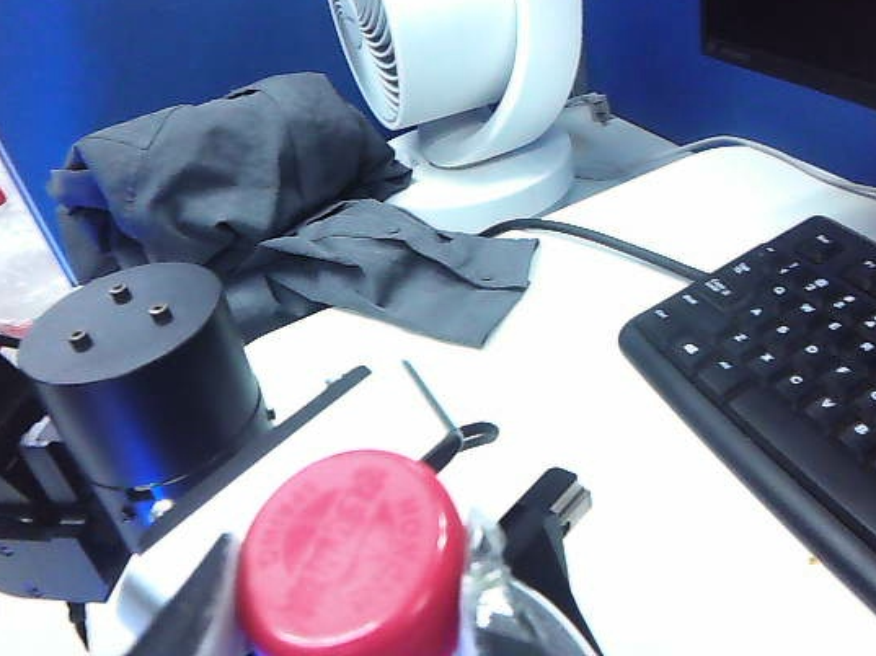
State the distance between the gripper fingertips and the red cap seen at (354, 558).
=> 0.5 cm
